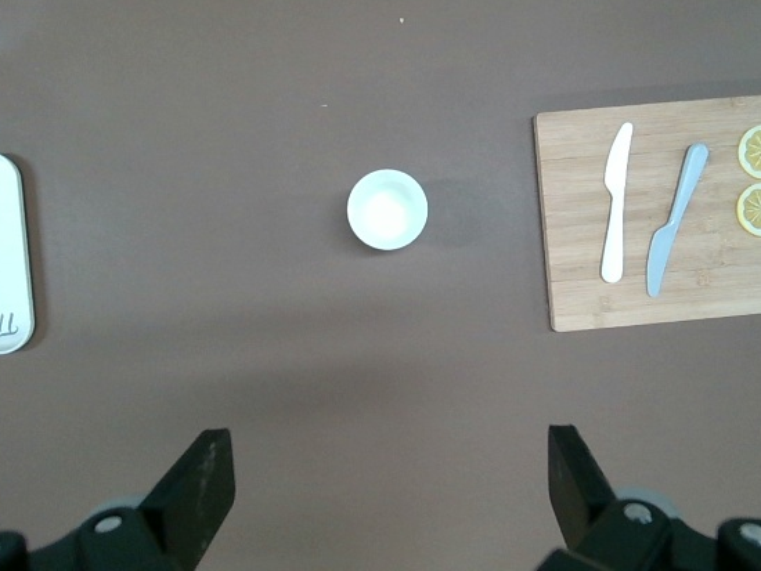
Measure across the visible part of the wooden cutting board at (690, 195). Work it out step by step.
Actual span ≈ 23.5 cm
Edge pixels: (683, 102), (701, 317)
Apparent span = √((701 - 683)² + (317 - 102)²) = 216 px
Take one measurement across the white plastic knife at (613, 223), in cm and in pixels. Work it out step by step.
Actual span ≈ 16.5 cm
Edge pixels: (609, 282), (620, 129)
Apparent span = √((620 - 609)² + (282 - 129)²) = 153 px
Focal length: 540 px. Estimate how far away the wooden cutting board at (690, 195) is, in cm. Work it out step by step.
Depth = focal length × actual span / apparent span = 540 × 23.5 / 216 = 58.8 cm
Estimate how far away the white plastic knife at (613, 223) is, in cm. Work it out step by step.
Depth = focal length × actual span / apparent span = 540 × 16.5 / 153 = 58.2 cm
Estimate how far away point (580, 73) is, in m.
0.590
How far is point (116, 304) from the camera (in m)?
0.587
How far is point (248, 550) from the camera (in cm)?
58.6
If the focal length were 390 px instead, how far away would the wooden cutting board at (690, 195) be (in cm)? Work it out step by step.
Depth = focal length × actual span / apparent span = 390 × 23.5 / 216 = 42.4 cm
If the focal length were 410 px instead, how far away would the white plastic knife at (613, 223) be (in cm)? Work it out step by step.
Depth = focal length × actual span / apparent span = 410 × 16.5 / 153 = 44.2 cm
